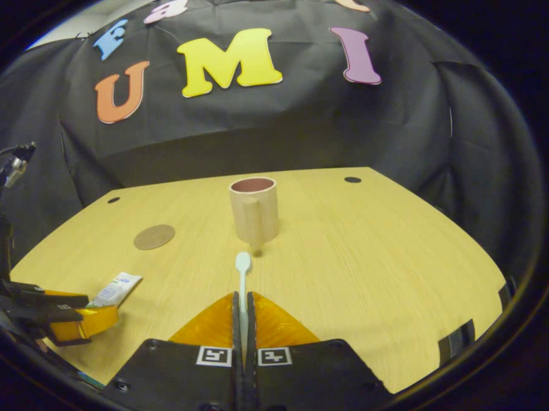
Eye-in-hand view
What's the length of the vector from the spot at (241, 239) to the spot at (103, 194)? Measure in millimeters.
842 mm
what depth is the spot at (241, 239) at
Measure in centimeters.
34.0 cm
